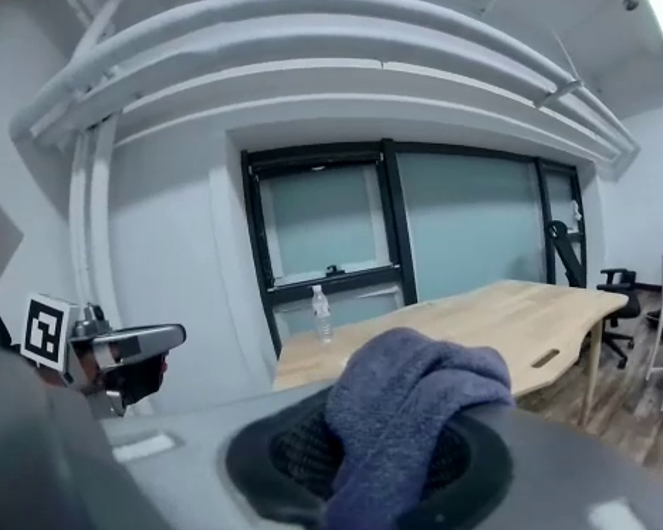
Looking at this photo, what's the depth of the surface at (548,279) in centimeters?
154 cm
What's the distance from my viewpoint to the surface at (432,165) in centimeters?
144 cm
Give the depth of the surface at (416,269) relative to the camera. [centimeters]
145 cm
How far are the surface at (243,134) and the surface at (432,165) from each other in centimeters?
130 cm
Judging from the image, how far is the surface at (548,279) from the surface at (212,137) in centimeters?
302 cm
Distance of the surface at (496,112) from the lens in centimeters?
112 cm
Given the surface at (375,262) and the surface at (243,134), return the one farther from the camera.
The surface at (375,262)
